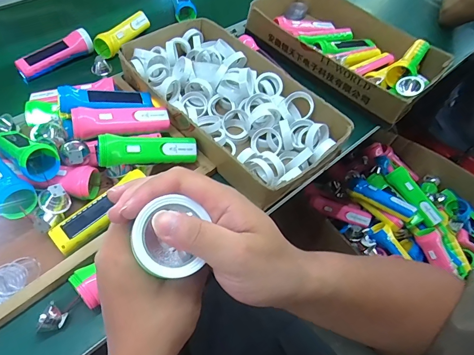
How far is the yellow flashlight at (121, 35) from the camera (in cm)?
77.2
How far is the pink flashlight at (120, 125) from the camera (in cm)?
55.0
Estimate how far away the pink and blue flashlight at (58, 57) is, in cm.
71.1
